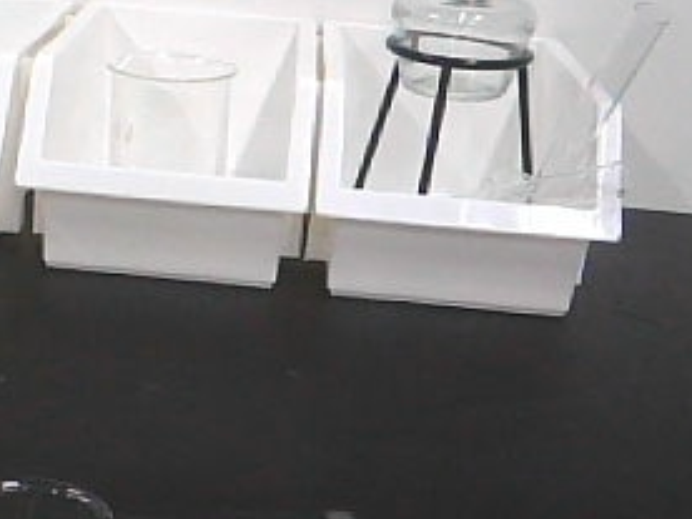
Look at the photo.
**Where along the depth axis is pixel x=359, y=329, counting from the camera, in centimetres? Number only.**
63.2

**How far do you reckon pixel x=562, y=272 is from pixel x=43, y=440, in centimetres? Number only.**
29.9

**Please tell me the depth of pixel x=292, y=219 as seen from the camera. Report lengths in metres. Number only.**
0.691

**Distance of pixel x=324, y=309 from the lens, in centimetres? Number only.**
65.0

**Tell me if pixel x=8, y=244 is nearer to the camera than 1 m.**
Yes

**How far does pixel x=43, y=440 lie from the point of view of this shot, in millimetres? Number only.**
492

